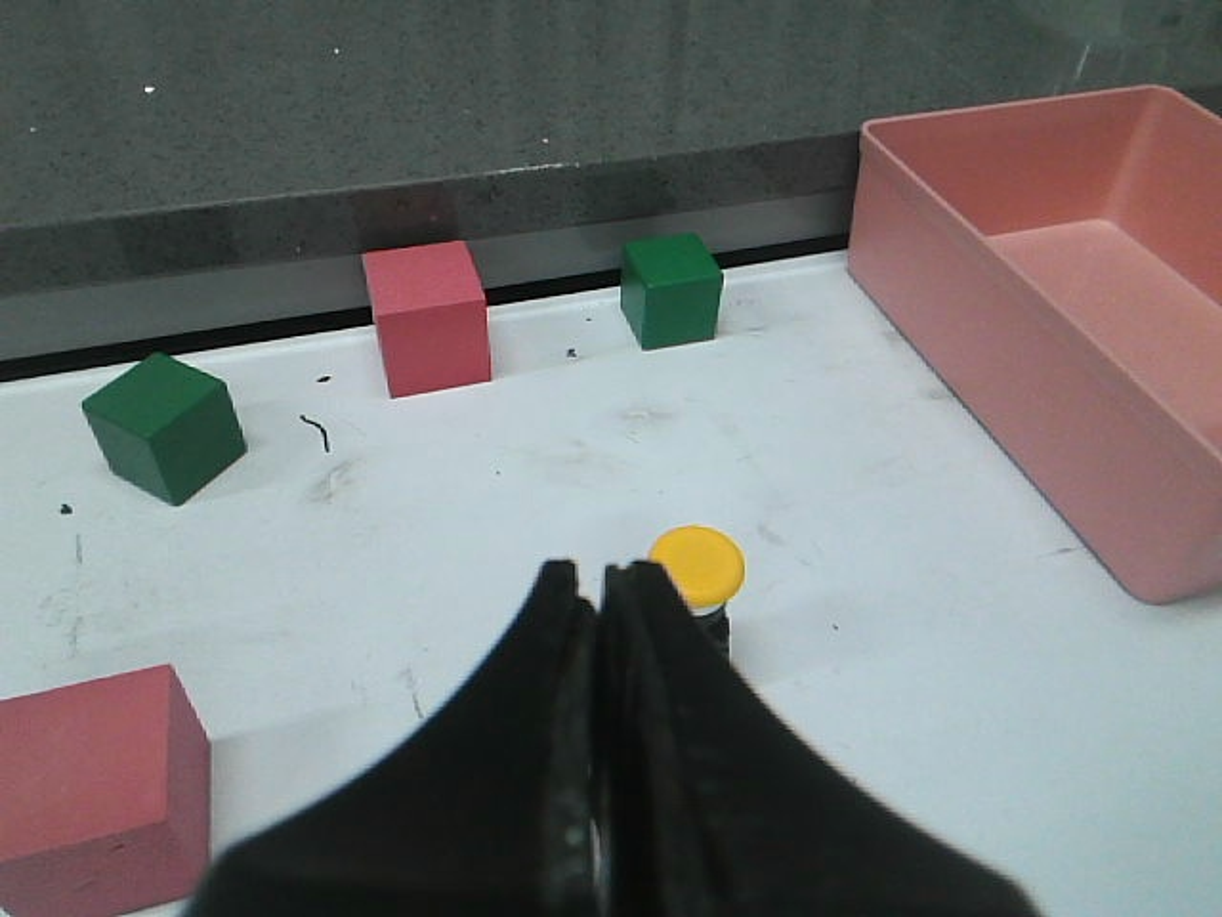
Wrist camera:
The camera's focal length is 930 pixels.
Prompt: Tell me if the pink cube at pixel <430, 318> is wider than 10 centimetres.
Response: no

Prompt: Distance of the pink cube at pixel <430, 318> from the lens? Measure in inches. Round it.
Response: 20 inches

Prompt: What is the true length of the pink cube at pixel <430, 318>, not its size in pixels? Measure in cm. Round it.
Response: 8 centimetres

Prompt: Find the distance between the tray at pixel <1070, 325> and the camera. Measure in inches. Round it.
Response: 17 inches

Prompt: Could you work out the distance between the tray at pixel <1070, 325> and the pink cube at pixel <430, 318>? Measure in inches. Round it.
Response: 13 inches

